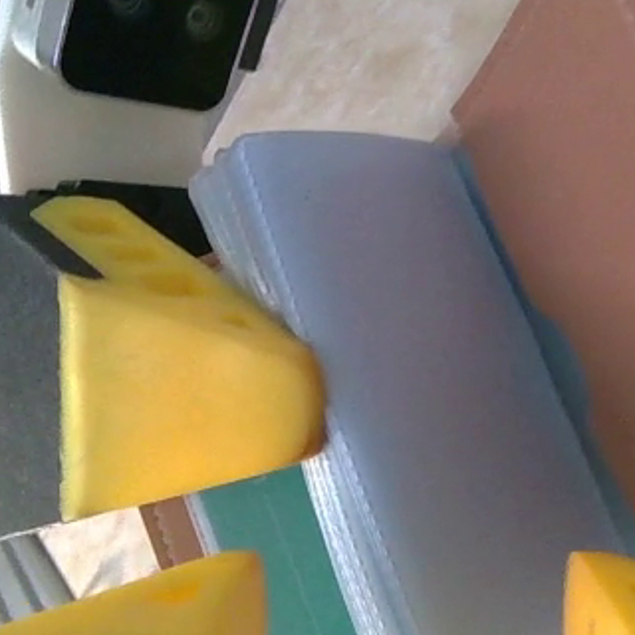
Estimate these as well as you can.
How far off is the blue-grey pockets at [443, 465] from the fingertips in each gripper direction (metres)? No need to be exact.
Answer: 0.00 meters to the right / 0.00 meters up / 0.02 meters forward
